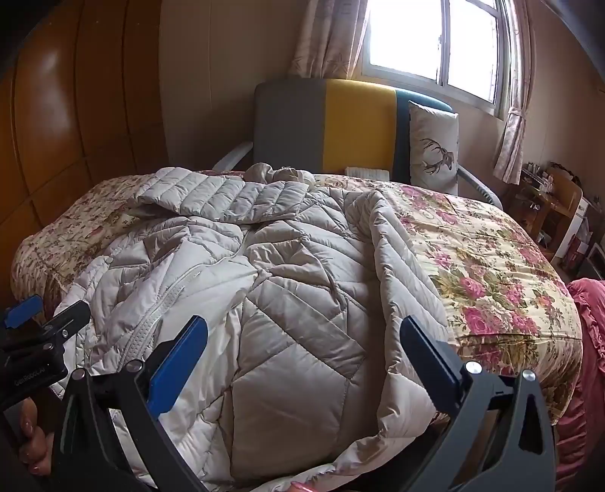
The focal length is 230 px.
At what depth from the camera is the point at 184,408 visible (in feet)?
0.392

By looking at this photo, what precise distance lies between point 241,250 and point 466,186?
1376 millimetres

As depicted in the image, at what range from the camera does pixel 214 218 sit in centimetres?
37.5

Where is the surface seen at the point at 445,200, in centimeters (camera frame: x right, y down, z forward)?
(41.8, -15.8, 57.9)

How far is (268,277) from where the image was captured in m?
0.237

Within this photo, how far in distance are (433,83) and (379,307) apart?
1805 millimetres

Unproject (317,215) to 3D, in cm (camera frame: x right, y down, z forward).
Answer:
(2.4, -6.4, 38.0)

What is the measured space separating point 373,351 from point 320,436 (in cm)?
8.1

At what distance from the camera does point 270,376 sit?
15.9 centimetres

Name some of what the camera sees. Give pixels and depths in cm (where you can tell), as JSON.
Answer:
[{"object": "floral quilt", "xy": [484, 273], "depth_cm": 34.9}, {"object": "pink ruffled cloth", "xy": [590, 341]}, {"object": "deer-print cushion", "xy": [435, 144], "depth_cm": 98.8}]

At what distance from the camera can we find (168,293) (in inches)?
6.58

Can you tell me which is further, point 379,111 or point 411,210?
point 379,111

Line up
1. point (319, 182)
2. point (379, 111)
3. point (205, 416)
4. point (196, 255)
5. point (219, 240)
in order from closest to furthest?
point (205, 416) < point (196, 255) < point (219, 240) < point (319, 182) < point (379, 111)

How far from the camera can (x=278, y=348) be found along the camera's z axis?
6.85 inches

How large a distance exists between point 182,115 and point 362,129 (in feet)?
4.198

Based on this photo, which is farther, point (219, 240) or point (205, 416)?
point (219, 240)

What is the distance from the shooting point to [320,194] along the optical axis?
1.493 ft

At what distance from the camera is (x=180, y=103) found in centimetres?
127.1
